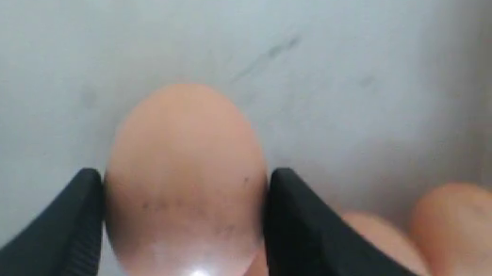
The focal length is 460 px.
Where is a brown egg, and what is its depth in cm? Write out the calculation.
Location: (187, 179)
Endpoints: (106, 196), (264, 196)
Apparent size = 264 - 106 = 158 px
Real size ≈ 3.7 cm
Depth = focal length · real size / apparent size = 460 · 3.7 / 158 = 10.8 cm
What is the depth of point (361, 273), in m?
0.074
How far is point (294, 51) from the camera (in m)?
0.156
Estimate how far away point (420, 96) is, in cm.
17.7
